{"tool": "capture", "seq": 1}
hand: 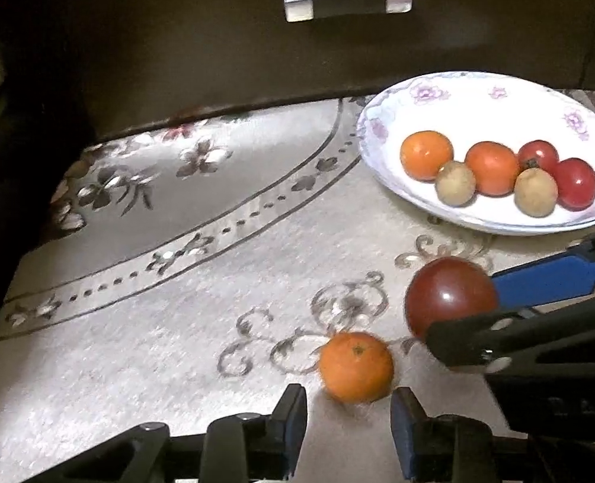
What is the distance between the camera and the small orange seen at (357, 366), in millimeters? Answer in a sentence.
The small orange seen at (357, 366) has a depth from the camera of 167 mm.
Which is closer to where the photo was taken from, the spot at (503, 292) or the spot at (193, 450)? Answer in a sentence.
Of the spot at (503, 292) and the spot at (193, 450), the lower depth value goes to the spot at (193, 450).
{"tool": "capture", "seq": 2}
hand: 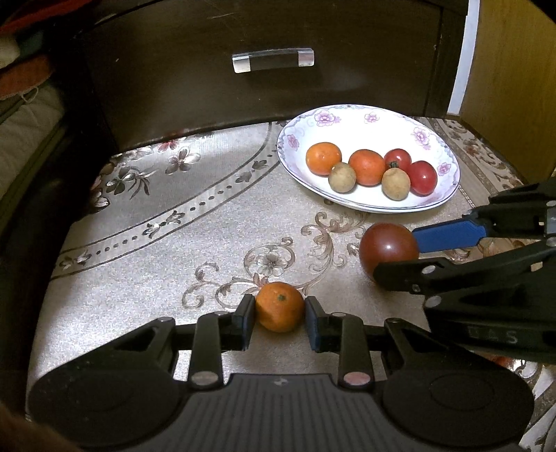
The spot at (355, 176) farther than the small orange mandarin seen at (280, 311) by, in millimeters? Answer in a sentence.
With the small orange mandarin seen at (280, 311) set to zero depth, the spot at (355, 176) sits at 75 mm.
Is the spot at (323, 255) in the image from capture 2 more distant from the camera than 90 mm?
Yes
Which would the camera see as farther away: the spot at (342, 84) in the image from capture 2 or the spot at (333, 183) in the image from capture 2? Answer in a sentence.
Of the spot at (342, 84) in the image from capture 2 and the spot at (333, 183) in the image from capture 2, the one with the larger depth is the spot at (342, 84) in the image from capture 2.
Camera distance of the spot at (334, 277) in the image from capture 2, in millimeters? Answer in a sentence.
The distance between the camera and the spot at (334, 277) in the image from capture 2 comes out to 182 mm.
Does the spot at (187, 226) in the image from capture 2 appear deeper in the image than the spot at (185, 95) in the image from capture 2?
No
